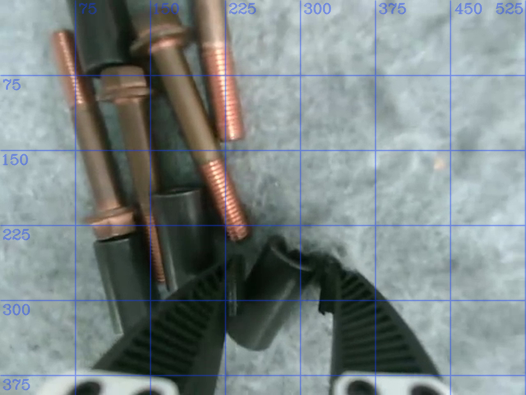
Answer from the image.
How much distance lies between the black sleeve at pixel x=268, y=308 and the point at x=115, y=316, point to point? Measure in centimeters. About 5.8cm.
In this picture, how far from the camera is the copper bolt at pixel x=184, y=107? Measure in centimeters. About 11.6cm.
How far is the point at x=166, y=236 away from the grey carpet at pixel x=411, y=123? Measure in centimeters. About 8.3cm.
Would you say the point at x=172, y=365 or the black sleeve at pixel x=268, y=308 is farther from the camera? The black sleeve at pixel x=268, y=308.
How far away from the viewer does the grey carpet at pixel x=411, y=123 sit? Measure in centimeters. About 10.6cm.
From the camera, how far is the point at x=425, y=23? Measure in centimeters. About 10.1cm.
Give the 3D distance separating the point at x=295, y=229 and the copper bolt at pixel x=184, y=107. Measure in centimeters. About 5.2cm.
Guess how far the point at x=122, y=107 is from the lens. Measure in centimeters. About 11.9cm.
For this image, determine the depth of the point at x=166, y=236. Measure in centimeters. About 12.1cm.
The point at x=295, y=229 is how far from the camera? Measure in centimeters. About 12.2cm.
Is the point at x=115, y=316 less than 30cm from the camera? Yep.
